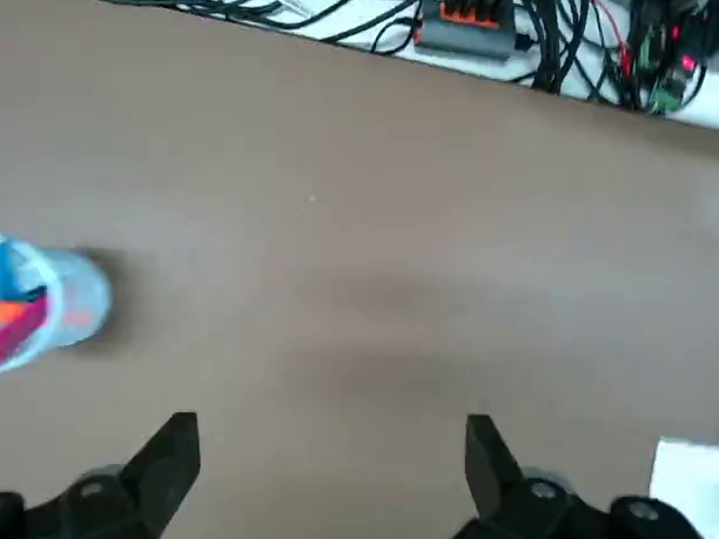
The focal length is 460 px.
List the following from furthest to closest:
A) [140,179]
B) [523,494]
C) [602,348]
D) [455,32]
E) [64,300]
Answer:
[602,348] → [455,32] → [140,179] → [64,300] → [523,494]

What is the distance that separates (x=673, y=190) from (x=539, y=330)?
211mm

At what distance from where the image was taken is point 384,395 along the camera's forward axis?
436 mm

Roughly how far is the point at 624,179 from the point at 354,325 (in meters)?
0.320

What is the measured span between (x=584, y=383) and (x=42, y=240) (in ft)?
1.746

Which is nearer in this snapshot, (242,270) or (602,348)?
(242,270)

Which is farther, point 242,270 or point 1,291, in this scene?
point 242,270

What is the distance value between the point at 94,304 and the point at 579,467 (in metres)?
0.488

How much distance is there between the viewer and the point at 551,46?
449mm

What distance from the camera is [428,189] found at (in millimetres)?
442

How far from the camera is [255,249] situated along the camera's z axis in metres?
0.418

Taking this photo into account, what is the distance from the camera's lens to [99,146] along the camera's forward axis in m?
0.398

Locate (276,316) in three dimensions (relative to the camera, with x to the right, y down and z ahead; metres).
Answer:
(-0.076, 0.043, 0.421)

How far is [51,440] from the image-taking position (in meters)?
0.392

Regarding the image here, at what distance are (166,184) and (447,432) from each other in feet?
1.157

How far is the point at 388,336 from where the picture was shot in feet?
1.433

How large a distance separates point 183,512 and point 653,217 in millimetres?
549

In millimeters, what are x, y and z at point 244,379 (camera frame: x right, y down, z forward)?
(-105, 101, 417)

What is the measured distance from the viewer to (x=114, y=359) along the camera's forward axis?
0.400 m

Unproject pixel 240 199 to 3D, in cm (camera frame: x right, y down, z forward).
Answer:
(-10.9, -6.4, 41.6)

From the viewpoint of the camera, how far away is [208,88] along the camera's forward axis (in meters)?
0.411

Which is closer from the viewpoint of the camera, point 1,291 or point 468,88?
point 1,291

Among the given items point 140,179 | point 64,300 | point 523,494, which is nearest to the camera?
point 523,494
